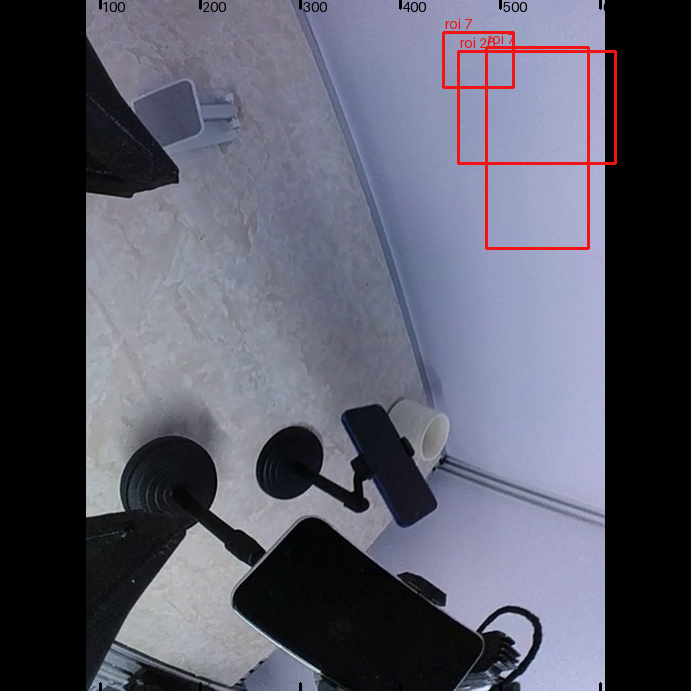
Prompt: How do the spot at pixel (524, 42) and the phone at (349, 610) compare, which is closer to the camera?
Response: The phone at (349, 610)

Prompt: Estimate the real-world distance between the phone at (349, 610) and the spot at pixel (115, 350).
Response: Around 32.7 centimeters

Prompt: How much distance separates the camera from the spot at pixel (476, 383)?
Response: Around 69.5 centimeters

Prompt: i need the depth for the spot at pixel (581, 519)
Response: Around 66.6 centimeters

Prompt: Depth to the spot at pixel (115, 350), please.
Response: Around 34.6 centimeters

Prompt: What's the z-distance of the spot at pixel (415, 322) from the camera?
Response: Around 71.0 centimeters

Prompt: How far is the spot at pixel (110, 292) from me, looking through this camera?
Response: Around 33.3 centimeters

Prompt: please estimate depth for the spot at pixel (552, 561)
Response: Around 62.2 centimeters

